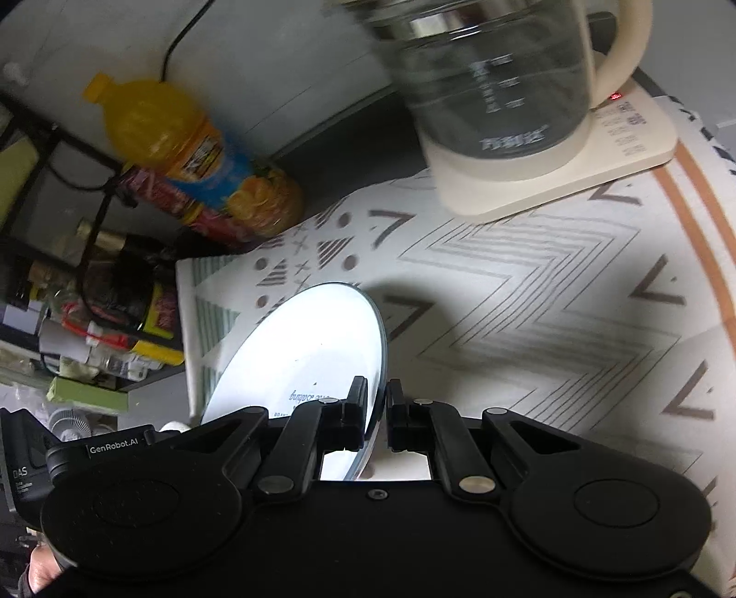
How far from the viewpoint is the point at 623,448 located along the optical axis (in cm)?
15.7

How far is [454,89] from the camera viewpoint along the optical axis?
0.163 metres

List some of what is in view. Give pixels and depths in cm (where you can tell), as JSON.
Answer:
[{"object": "cluttered black shelf", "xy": [69, 276]}, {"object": "same-looking plate", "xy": [313, 350], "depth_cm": 19.3}, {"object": "orange juice bottle", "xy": [193, 152], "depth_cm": 25.5}, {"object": "glass kettle", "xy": [497, 92]}]

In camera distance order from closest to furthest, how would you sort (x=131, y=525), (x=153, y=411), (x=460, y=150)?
(x=131, y=525) < (x=460, y=150) < (x=153, y=411)

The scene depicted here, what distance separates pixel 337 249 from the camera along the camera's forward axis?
32.4 cm

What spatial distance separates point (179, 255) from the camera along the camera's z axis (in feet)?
1.320

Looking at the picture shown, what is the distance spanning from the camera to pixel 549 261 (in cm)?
22.0

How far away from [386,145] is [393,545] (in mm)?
352

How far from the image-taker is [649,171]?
0.194 metres

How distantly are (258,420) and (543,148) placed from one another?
223mm

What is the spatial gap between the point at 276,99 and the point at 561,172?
0.288 metres

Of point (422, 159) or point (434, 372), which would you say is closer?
point (434, 372)

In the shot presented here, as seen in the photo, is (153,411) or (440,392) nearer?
(440,392)

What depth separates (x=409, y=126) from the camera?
0.322 m

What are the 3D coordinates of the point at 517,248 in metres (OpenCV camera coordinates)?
(0.103, -0.040, 0.236)

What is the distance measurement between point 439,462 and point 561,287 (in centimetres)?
18.7

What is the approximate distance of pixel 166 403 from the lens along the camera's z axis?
423mm

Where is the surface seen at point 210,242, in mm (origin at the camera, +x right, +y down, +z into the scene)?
(-222, -80, 410)
